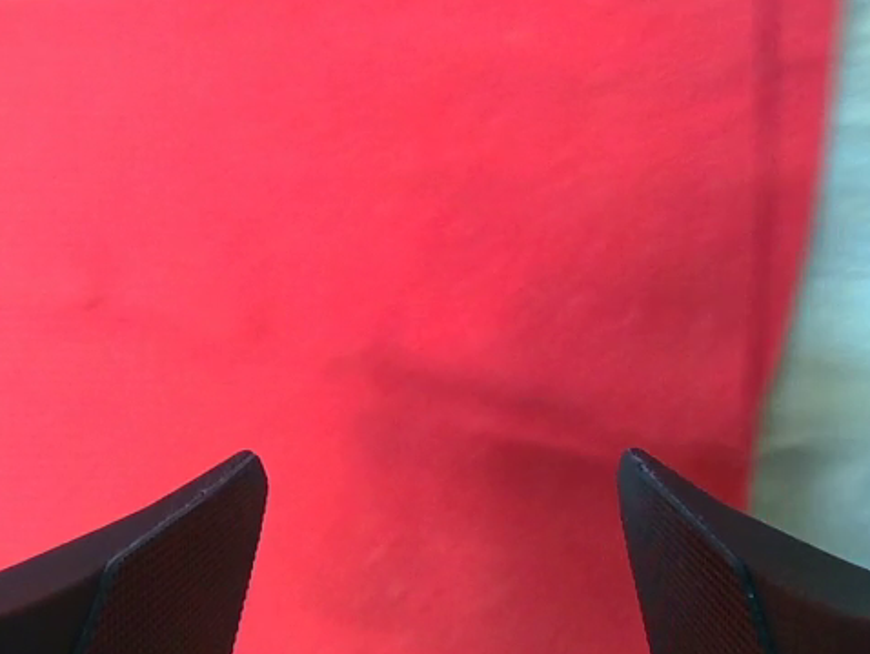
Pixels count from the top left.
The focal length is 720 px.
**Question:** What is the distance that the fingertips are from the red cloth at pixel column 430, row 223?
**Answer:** The distance from the fingertips to the red cloth at pixel column 430, row 223 is 70 mm.

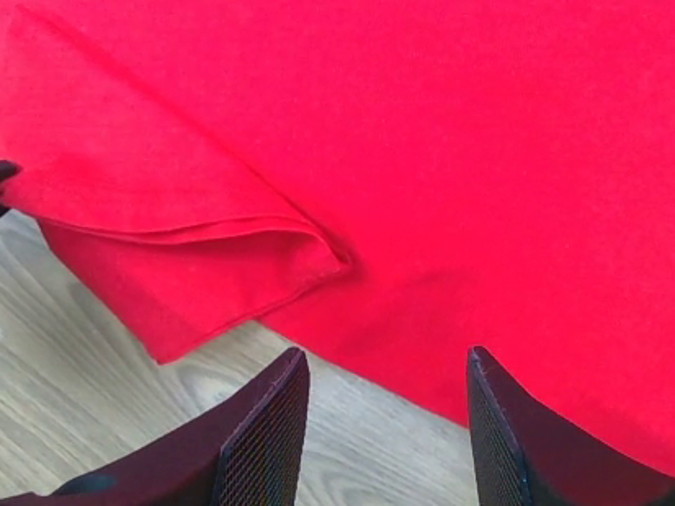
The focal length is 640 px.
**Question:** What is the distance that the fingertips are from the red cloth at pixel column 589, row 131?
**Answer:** The distance from the fingertips to the red cloth at pixel column 589, row 131 is 130 mm.

